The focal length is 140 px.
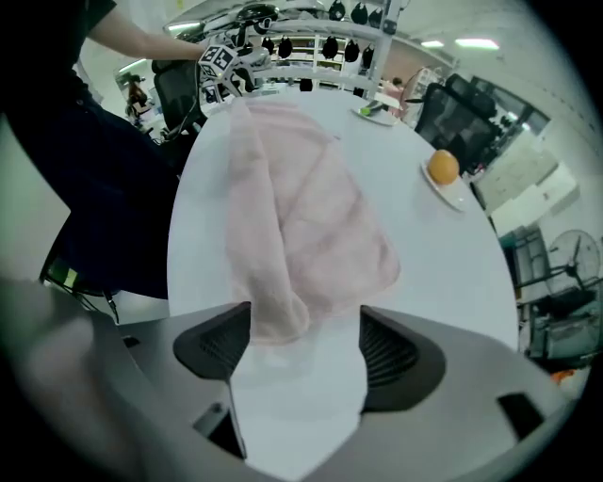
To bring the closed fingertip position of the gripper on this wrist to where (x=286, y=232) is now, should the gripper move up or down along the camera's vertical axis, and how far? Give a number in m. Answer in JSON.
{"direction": "up", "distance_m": 0.060}

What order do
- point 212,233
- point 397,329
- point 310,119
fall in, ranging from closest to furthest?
point 397,329 < point 212,233 < point 310,119

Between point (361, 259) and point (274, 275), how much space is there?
102 mm

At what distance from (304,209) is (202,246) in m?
0.143

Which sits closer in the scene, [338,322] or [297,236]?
[338,322]

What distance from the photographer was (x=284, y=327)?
12.9 cm

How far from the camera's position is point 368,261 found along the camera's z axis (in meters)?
0.160

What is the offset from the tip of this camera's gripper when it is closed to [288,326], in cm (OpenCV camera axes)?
(-0.8, 3.7, 2.3)

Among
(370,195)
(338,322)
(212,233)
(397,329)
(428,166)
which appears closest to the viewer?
(397,329)

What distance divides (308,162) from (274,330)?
0.246 m

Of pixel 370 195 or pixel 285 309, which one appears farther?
pixel 370 195

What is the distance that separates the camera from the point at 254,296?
5.48 inches

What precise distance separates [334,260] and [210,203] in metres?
0.192

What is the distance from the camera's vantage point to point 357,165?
22.9 centimetres

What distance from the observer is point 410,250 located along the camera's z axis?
16.7 cm

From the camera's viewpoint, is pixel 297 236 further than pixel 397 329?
Yes

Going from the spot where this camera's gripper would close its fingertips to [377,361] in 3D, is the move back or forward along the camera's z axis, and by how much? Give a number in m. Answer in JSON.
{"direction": "back", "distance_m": 0.048}

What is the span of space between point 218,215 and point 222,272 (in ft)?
0.268

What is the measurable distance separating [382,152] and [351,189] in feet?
0.532

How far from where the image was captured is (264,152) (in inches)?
9.15

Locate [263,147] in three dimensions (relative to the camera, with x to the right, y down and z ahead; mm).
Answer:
(-77, -174, 240)

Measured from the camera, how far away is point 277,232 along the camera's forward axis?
16.9cm

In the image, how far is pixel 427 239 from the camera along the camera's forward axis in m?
0.176

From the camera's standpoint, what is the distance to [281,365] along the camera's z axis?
0.113m

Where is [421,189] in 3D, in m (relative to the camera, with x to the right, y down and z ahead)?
(0.228, -0.093, 0.219)

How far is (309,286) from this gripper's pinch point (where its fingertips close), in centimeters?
4.2

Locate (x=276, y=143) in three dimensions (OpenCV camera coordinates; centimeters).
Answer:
(-5.3, -18.6, 24.6)
